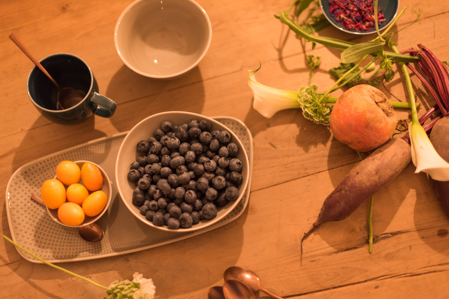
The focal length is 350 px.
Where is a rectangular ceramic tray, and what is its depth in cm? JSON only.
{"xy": [113, 218], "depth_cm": 41.4}
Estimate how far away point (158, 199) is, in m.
0.38
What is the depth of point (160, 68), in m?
0.46
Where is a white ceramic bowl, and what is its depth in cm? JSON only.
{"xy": [147, 132], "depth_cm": 40.9}
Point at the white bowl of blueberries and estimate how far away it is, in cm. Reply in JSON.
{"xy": [181, 171], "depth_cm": 37.9}
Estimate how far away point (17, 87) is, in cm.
45.8
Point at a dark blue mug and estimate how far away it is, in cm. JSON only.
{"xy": [66, 78], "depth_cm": 43.2}
